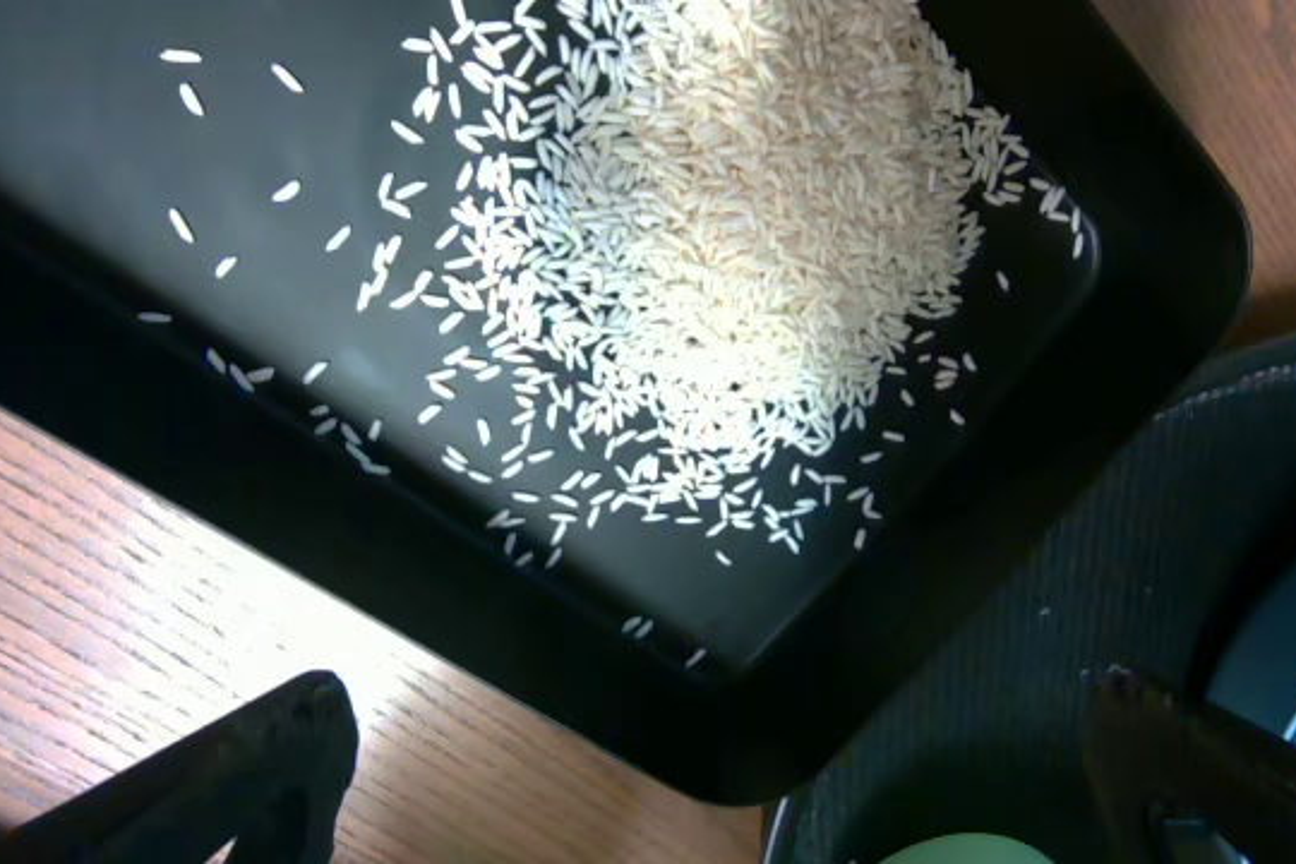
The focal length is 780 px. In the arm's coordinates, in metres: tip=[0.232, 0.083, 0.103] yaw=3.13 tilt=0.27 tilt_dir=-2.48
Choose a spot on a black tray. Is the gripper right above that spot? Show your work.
Black tray: at (80, 147)
Where the gripper would land: (631, 442)
Gap right in the picture: about -0.111 m
Gap up in the picture: about 0.069 m
Picture right, in the arm's axes = (cos(yaw), sin(yaw)) = (cos(3.13), sin(3.13)) = (-1.000, 0.012)
Picture up, in the arm's axes = (-sin(yaw), cos(yaw)) = (-0.012, -1.000)
Move = gap right * picture right + gap up * picture up = -0.111 * (-1.000, 0.012) + 0.069 * (-0.012, -1.000) = (0.110, -0.070) m
New position = tip + move = (0.232, 0.083) + (0.110, -0.070) = (0.342, 0.013) m
Length of the move = sqrt(0.110^2 + (-0.070)^2) = 0.130 m
Lined up (within 0.02 m)? 0.130 >= 0.02, so no
